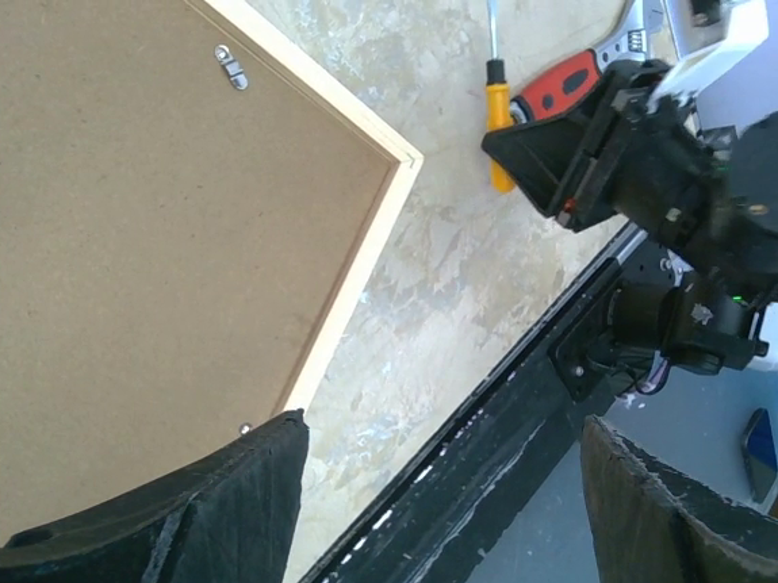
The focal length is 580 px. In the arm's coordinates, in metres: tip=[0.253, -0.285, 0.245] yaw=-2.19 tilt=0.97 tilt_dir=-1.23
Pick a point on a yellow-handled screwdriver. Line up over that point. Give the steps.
Yellow-handled screwdriver: pixel (501, 121)
Going straight down, the gripper lands at: (196, 343)
Offset right in the image ≈ 0.189 m
Offset up in the image ≈ 0.141 m
Image right, in the arm's axes = (cos(yaw), sin(yaw)) = (cos(-2.19), sin(-2.19)) = (-0.580, -0.814)
Image up, in the arm's axes = (-sin(yaw), cos(yaw)) = (0.814, -0.580)
Move = offset right × image right + offset up × image up = 0.189 × (-0.580, -0.814) + 0.141 × (0.814, -0.580) = (0.005, -0.236) m
Goal = tip + move = (0.253, -0.285) + (0.005, -0.236) = (0.258, -0.521) m
Distance to move = √(0.005² + (-0.236)²) = 0.236 m
Already lined up (within 0.02 m)? 0.236 ≥ 0.02, so no
